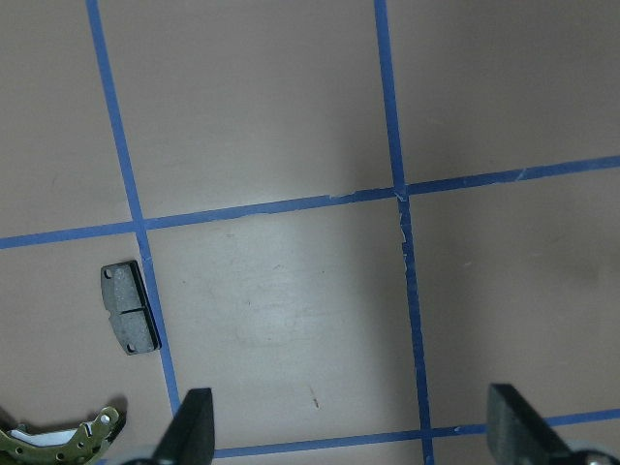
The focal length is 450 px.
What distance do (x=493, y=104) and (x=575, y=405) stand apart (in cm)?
29.4

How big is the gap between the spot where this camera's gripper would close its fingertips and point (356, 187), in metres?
0.259

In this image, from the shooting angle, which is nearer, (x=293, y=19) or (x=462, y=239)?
(x=293, y=19)

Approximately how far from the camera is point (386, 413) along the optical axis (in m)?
0.436

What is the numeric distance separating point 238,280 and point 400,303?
5.96 inches

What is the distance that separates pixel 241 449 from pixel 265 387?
0.237 feet

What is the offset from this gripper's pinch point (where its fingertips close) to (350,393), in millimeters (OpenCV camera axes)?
(24, 97, 274)

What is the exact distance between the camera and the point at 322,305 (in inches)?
16.49

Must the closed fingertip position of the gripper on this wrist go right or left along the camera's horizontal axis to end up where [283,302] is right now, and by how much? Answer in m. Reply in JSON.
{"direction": "left", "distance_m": 0.040}

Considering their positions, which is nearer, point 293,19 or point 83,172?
point 293,19

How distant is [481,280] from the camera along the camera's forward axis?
408 millimetres

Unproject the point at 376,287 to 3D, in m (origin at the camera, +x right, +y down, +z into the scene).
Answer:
(0.059, 0.049, 0.414)

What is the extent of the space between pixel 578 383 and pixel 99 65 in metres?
0.523

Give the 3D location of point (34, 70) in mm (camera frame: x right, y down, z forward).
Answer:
(-243, -144, 391)

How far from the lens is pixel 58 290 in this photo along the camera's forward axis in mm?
427

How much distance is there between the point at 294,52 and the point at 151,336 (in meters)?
0.287

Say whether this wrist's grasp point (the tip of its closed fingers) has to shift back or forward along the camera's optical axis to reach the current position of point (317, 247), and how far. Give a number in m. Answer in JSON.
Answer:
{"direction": "forward", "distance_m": 0.249}

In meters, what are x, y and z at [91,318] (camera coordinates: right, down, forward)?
(-0.212, 0.081, 0.431)

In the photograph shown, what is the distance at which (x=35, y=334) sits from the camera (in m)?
0.437

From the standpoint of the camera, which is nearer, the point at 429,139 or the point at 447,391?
the point at 429,139

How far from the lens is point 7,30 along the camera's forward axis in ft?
1.267

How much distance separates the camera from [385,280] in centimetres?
41.2

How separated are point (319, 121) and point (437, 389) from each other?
27.4 centimetres

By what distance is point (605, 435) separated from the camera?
43.1cm

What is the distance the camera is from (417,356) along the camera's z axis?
16.71 inches
